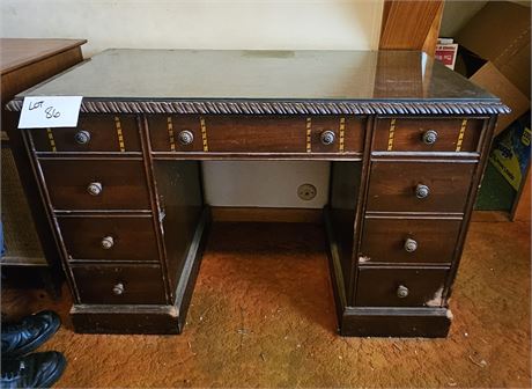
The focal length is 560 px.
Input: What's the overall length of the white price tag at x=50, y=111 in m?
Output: 0.14m
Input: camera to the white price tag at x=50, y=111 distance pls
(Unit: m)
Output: 1.27m
